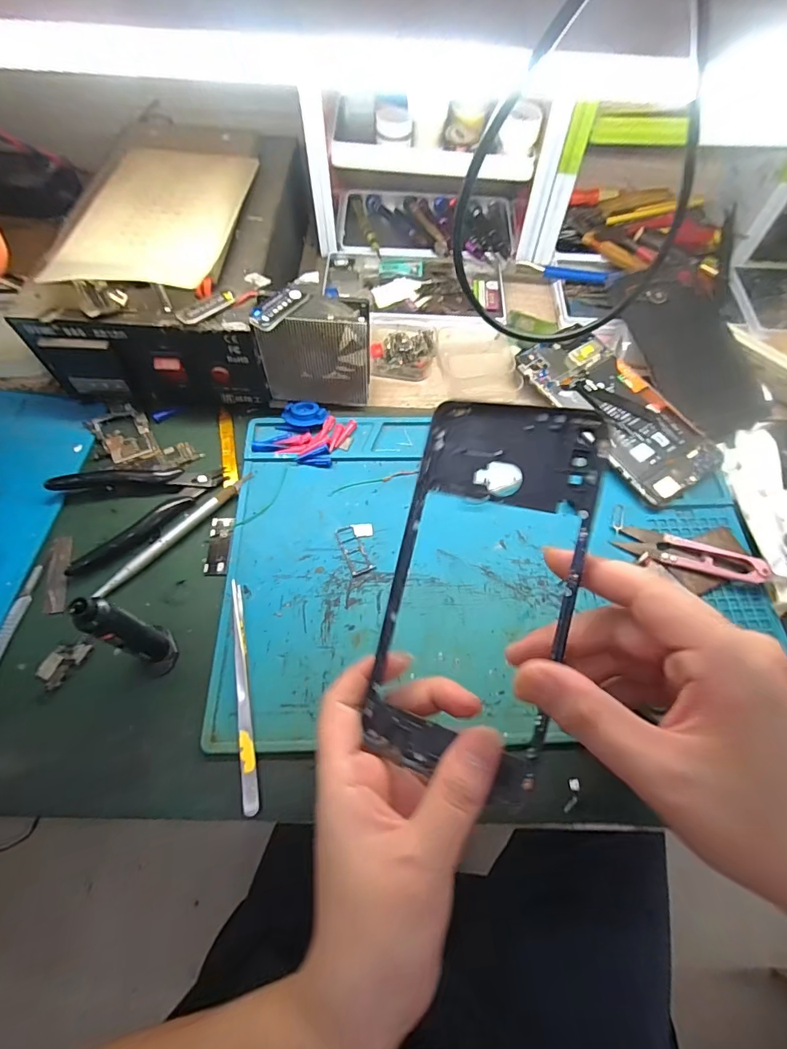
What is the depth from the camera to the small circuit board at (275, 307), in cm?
32.0
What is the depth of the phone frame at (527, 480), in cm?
21.9
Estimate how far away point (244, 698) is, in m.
0.283
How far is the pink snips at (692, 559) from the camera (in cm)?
33.4
